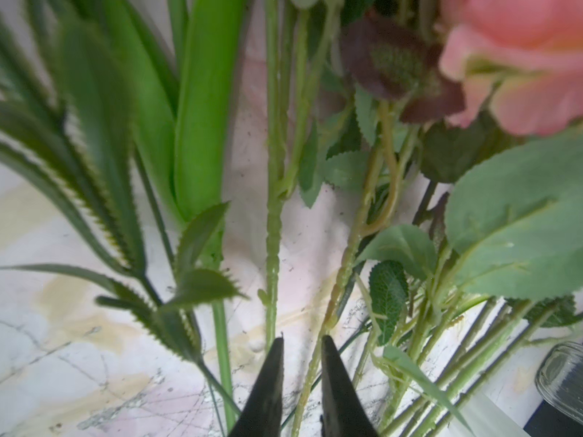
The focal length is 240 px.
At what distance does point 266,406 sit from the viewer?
6.5 centimetres

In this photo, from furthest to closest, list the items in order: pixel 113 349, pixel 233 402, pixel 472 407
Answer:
1. pixel 472 407
2. pixel 233 402
3. pixel 113 349

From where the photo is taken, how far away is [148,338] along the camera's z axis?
10.8 centimetres

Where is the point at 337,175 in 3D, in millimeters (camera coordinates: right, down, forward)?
(21, -18, 110)

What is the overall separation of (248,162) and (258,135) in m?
0.011

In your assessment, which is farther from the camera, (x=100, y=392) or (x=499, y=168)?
(x=100, y=392)

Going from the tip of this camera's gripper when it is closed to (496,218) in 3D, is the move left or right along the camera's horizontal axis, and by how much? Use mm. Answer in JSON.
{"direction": "right", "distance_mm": 59}

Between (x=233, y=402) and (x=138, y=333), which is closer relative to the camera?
(x=138, y=333)

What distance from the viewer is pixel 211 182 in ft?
0.279

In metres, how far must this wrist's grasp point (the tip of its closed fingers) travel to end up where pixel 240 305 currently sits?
0.039

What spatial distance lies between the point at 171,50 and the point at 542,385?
1.989 feet

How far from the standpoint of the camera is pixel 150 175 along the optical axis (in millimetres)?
78

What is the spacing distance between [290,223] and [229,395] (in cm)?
8.9

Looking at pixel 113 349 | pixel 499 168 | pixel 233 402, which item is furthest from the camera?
pixel 233 402

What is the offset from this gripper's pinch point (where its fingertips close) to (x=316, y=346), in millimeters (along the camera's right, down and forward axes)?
(11, 24, 53)

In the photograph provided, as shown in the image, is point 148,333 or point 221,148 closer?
point 221,148

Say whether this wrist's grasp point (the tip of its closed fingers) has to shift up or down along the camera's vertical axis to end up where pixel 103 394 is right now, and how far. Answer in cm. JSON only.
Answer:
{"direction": "down", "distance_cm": 2.1}

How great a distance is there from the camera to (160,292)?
0.337ft

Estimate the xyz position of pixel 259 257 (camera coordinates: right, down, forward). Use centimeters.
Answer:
(-1.5, 1.7, 11.6)

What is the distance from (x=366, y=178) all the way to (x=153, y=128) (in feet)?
0.242

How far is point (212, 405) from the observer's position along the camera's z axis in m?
0.133

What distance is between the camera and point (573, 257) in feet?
0.221

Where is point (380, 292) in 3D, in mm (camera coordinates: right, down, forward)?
(41, 31, 110)

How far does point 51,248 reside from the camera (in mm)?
85

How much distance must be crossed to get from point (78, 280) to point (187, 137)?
0.209 feet

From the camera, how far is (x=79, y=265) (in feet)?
0.294
